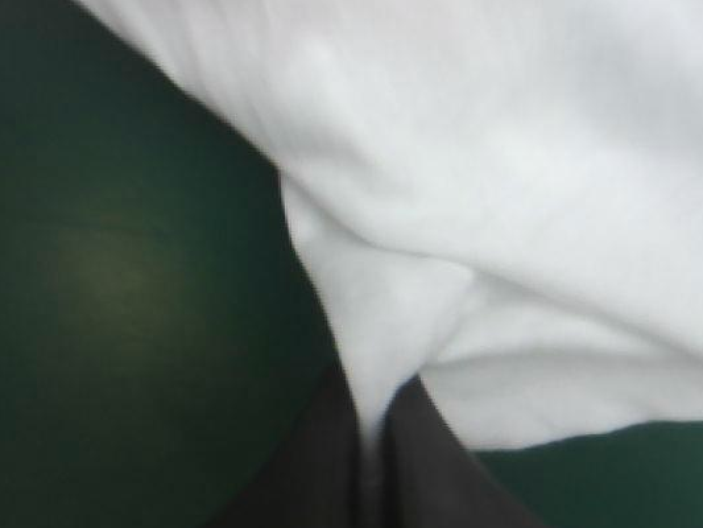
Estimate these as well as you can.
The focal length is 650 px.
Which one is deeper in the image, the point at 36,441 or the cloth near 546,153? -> The point at 36,441.
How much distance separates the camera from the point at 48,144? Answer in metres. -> 0.149 m.
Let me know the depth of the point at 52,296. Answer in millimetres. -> 162 mm.
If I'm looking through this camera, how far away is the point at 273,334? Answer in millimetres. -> 163 mm.
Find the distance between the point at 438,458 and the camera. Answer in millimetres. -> 85 mm.
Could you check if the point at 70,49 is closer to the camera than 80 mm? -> No.
